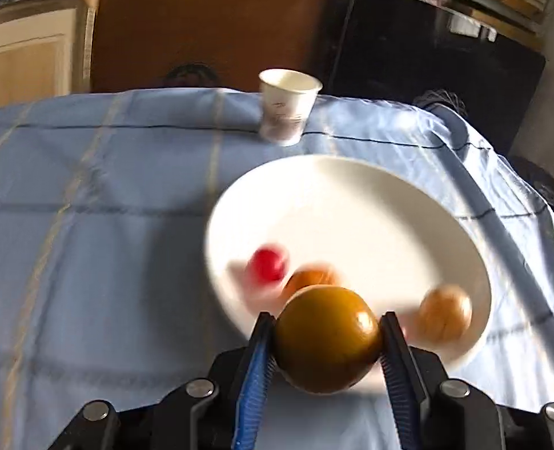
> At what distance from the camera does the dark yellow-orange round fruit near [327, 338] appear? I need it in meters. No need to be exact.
0.10 meters
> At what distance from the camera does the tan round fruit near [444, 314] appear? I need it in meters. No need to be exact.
0.24 meters
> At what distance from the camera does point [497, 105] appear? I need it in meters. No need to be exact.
1.27 meters
